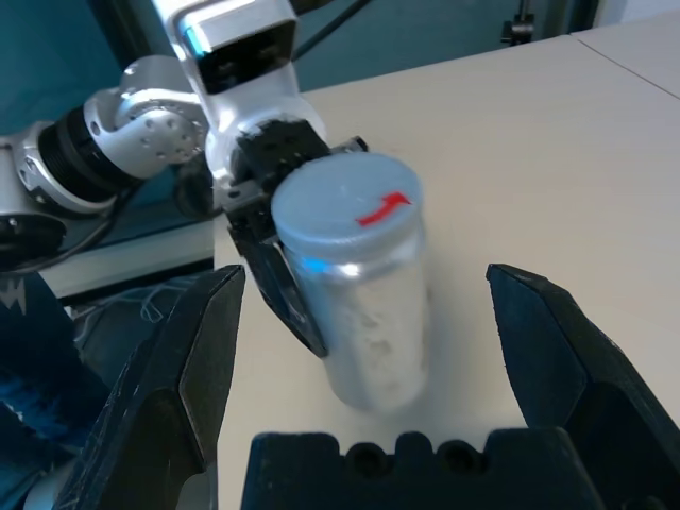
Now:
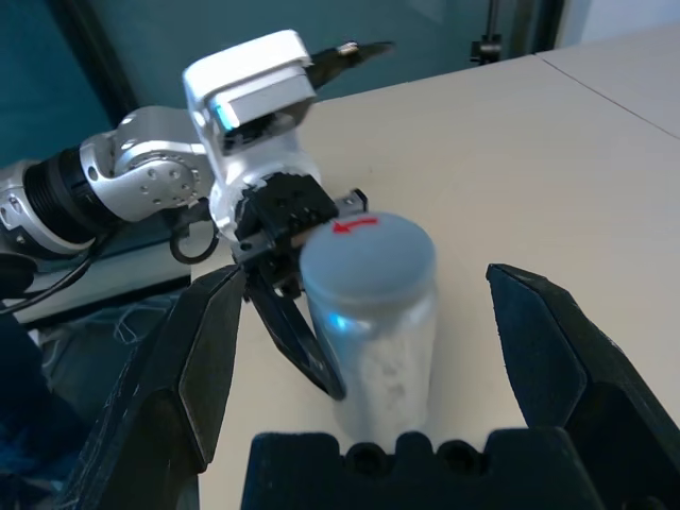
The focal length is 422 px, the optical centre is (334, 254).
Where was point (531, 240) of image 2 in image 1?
[555, 221]
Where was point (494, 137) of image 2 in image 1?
[522, 118]
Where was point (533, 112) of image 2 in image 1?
[565, 92]
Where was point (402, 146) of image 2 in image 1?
[425, 126]
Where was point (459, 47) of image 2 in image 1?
[491, 30]
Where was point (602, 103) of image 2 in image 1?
[640, 83]
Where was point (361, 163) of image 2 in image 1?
[384, 143]
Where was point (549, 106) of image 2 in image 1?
[582, 86]
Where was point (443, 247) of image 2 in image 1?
[463, 226]
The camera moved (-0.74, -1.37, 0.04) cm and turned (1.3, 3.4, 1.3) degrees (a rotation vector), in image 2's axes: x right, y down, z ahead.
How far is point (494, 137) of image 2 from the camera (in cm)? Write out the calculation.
Match in image 1: (522, 118)
Lens distortion: small
With the camera's turn undone = (522, 118) rotated by (-1.3, -3.4, -1.3) degrees = (489, 128)
Disparity in y = 128 − 137 = -9 px, too small to triangulate
Estimated depth ≈ 57.4 cm
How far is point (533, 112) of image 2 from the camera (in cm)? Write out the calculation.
Match in image 1: (565, 92)
Lens distortion: small
With the camera's turn undone = (565, 92) rotated by (-1.3, -3.4, -1.3) degrees = (528, 103)
Disparity in y = 103 − 112 = -9 px, too small to triangulate
Estimated depth ≈ 61.5 cm
